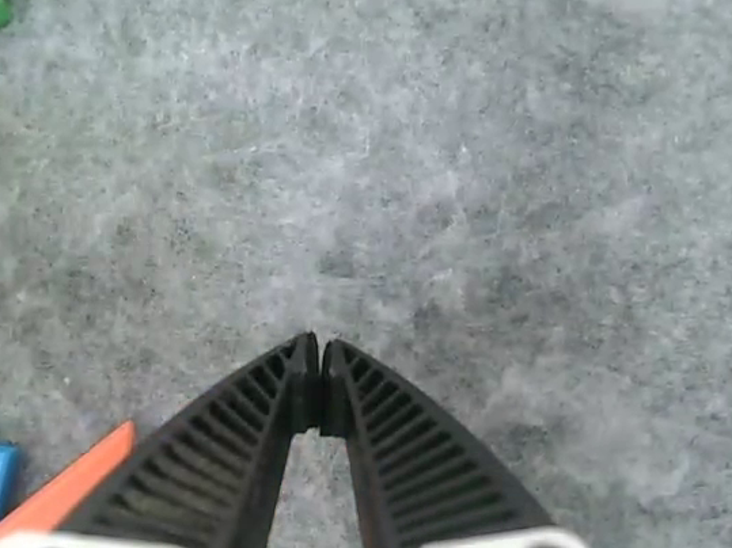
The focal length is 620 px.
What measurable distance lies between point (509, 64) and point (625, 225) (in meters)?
0.06

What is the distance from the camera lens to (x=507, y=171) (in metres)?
0.18

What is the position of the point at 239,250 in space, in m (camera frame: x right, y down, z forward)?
(-0.034, -0.006, 0.166)

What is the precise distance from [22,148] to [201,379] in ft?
0.26

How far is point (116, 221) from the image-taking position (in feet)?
0.54

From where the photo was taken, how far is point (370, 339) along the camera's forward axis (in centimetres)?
16.6

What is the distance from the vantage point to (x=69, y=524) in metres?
0.08

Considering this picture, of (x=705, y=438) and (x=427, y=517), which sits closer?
(x=427, y=517)

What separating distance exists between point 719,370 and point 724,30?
10.2 centimetres

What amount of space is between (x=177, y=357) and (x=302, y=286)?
0.123ft

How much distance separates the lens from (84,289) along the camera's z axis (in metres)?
0.16

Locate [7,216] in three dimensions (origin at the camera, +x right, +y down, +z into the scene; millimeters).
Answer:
(-95, -15, 160)

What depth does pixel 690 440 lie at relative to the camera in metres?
0.17

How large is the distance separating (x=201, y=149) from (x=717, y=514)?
17.0cm

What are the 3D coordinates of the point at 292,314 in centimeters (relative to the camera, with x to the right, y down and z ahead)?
(-2.0, 1.1, 16.5)

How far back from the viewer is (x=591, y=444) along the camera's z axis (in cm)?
16.8

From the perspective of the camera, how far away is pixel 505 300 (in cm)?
17.1

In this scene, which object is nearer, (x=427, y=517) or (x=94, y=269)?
(x=427, y=517)

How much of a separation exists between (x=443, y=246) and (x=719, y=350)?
8.1 cm

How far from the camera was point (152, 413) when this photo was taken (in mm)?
158
